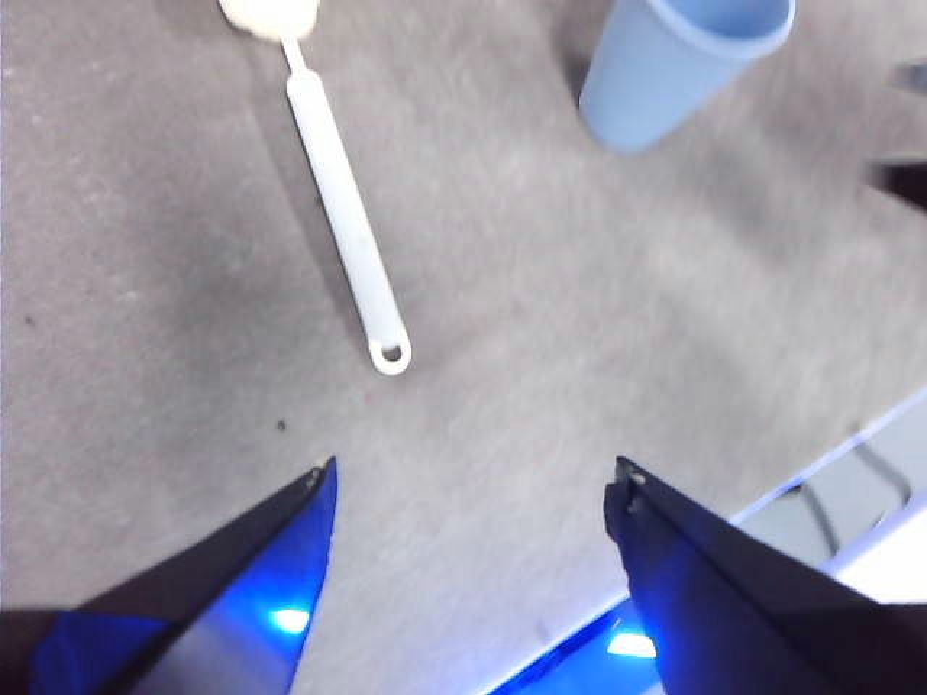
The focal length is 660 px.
<question>Suppose the blue cup moved straight down the image without any sideways drift. Would it end up in the right half of the frame? Return JSON.</question>
<answer>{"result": "yes"}</answer>
<question>If I flick the blue cup sideways toward whichever left-or-right border of the image is farthest, does it go right or left? Return JSON.</question>
<answer>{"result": "left"}</answer>
